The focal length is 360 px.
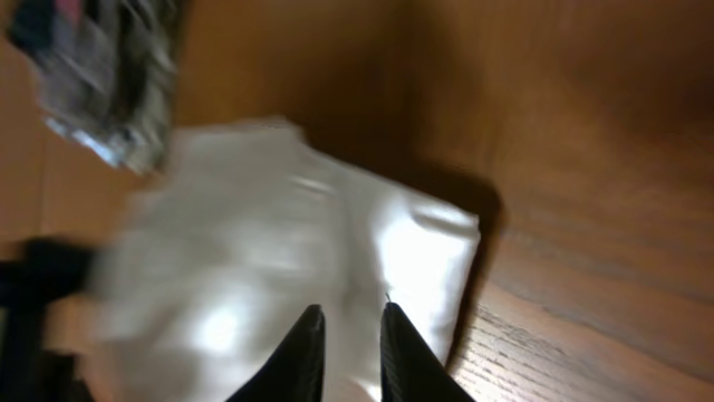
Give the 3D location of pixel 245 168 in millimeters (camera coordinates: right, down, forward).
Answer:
(-59, -17, 197)

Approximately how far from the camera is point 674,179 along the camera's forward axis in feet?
0.496

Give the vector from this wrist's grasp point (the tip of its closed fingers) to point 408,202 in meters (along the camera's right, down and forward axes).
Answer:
(0.030, -0.033, 0.098)

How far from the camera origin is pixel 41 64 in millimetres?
476

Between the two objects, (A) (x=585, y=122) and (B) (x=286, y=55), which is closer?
(A) (x=585, y=122)

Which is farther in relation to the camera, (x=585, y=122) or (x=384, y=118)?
(x=384, y=118)

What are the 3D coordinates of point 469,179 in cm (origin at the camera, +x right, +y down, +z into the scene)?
(6.6, -1.1, 20.5)

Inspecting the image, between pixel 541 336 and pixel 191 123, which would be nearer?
pixel 541 336

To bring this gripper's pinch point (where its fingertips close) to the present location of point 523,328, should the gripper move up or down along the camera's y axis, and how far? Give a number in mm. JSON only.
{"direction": "down", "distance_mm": 32}

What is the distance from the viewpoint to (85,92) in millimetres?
380

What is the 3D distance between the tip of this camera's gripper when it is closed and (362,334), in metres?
0.124

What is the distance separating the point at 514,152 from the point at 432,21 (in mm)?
97

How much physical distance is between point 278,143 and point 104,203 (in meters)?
0.498

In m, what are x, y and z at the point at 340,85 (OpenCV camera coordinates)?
(-0.009, -0.084, 0.266)

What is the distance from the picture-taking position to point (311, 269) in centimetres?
19.9

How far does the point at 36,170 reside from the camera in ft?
2.658

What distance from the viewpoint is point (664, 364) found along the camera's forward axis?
15.2 centimetres

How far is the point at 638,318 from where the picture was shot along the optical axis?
157 mm

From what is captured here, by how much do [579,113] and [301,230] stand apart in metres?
0.151

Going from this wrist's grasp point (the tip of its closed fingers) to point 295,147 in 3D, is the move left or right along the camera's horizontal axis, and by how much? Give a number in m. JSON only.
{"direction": "left", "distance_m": 0.033}

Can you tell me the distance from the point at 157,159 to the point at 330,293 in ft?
1.071

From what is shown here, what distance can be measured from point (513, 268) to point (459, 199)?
1.86 inches

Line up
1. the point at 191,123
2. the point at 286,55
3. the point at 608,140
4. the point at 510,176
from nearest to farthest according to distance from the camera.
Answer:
1. the point at 608,140
2. the point at 510,176
3. the point at 286,55
4. the point at 191,123

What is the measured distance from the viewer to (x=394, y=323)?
81 mm

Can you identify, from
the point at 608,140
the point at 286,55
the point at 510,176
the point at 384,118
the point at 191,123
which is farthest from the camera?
the point at 191,123

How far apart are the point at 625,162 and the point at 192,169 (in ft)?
0.695

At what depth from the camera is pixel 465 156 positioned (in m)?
0.207
